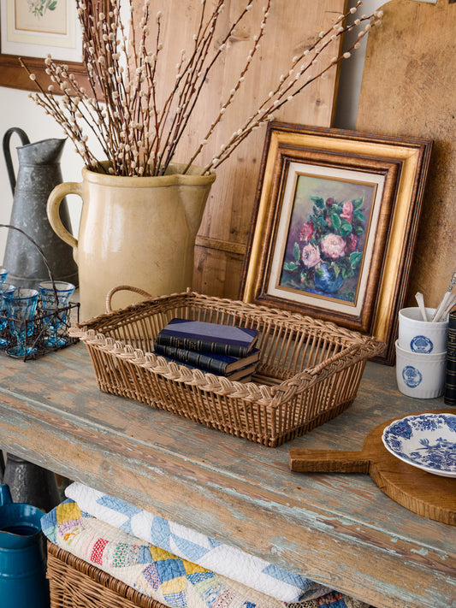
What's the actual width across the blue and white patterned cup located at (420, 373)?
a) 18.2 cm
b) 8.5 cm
b)
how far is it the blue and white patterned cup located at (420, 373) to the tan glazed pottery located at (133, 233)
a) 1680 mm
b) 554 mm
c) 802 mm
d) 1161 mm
b)
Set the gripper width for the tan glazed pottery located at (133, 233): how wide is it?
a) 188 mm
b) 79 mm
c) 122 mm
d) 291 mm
d)
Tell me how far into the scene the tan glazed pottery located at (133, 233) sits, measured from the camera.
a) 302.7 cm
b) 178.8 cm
b)
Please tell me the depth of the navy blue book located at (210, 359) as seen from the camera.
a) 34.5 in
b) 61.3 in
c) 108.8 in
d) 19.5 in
b)
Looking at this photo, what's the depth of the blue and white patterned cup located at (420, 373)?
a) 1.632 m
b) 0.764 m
a)
